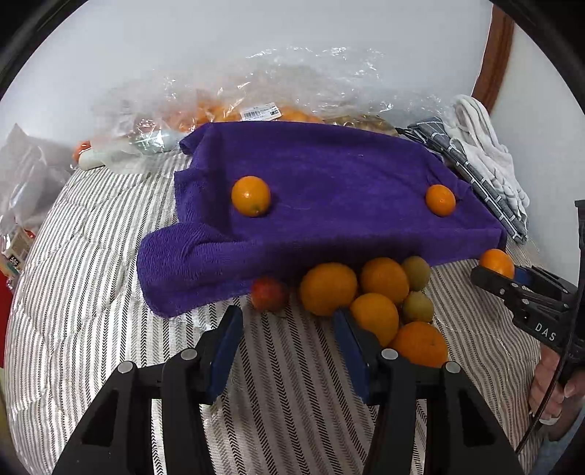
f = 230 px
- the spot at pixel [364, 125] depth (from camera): 33.4 cm
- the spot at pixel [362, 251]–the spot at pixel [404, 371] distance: 8.5 cm
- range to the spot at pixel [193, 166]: 16.6 cm
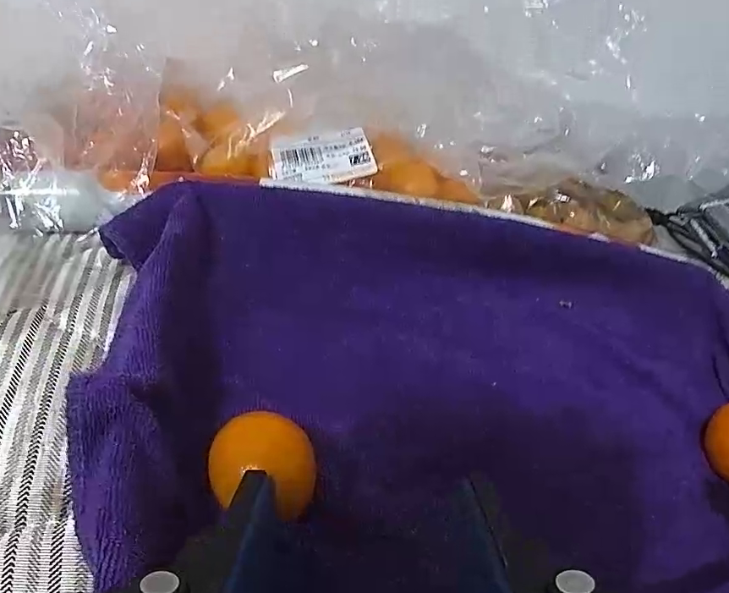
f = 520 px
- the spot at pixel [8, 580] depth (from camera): 10.7 cm
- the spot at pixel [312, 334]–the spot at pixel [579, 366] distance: 12.8 cm
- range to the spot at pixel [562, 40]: 30.9 cm
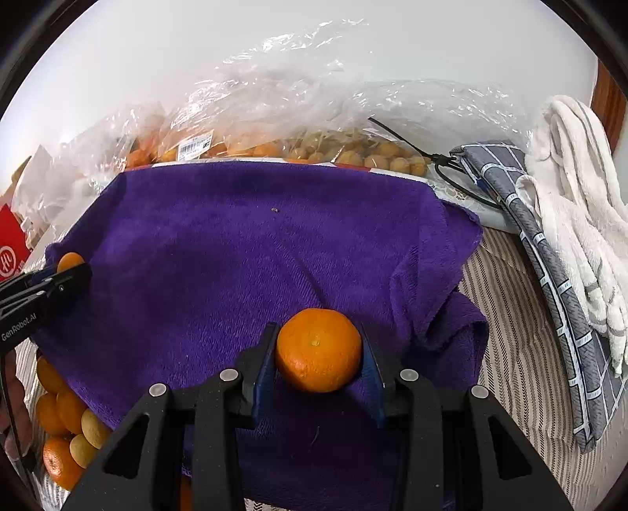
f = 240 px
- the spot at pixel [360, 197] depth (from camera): 18.1 cm
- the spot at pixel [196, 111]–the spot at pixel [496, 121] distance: 32.8 cm
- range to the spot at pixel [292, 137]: 22.8 cm
